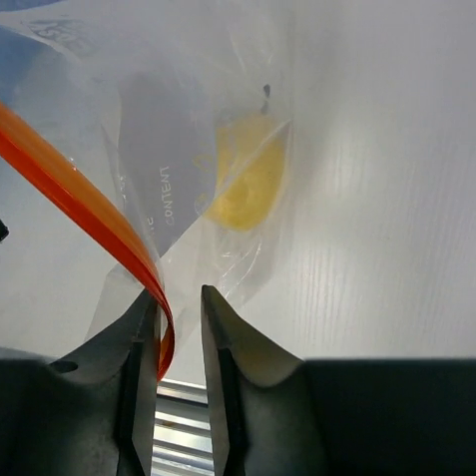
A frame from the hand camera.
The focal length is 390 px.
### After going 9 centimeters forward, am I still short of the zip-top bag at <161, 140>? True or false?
True.

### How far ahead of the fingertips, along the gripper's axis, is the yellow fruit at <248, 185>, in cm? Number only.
17.1

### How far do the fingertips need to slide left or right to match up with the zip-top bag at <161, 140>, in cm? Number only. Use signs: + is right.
-1.8

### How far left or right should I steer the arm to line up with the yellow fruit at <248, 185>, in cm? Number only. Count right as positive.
+5.7

